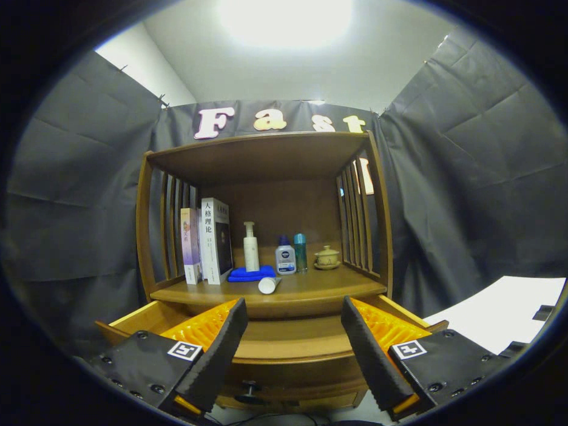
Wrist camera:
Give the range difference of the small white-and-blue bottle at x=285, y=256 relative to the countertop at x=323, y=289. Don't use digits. nineteen centimetres
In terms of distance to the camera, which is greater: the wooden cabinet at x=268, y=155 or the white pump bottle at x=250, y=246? the white pump bottle
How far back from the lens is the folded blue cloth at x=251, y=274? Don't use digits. fifty-three centimetres
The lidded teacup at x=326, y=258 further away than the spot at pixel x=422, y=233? no
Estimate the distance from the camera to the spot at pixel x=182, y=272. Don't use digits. fifty-two centimetres
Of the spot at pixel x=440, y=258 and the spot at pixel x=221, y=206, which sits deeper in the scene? the spot at pixel x=440, y=258
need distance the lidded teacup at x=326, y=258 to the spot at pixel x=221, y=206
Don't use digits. thirty-eight centimetres
